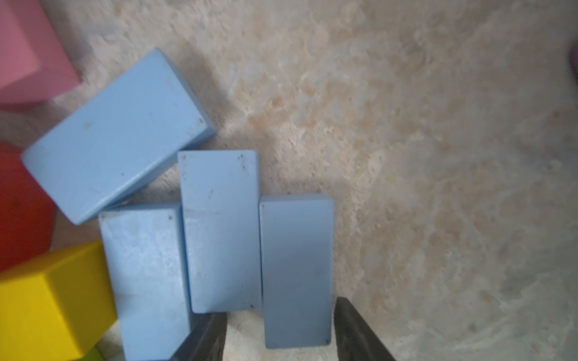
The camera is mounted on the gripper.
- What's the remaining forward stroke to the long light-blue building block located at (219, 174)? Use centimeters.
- 0.6 cm
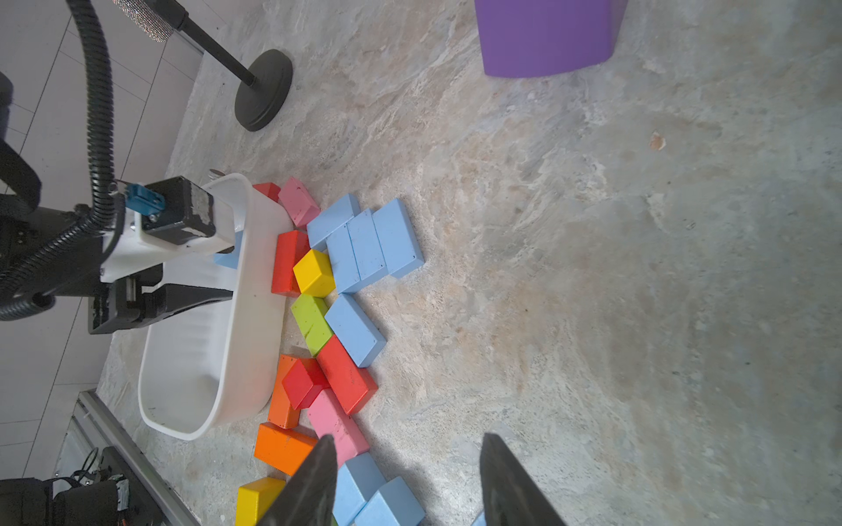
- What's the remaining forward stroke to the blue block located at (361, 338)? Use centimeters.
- 14.5 cm
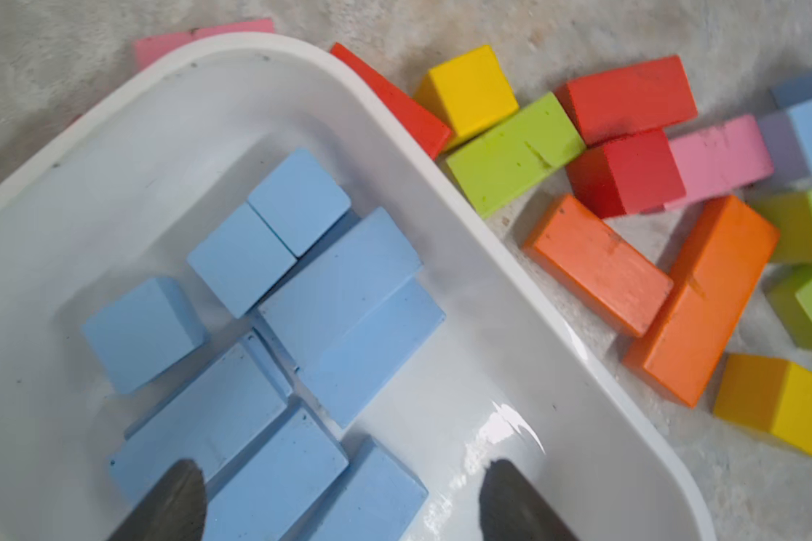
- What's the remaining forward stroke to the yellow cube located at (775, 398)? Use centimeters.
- 8.0 cm
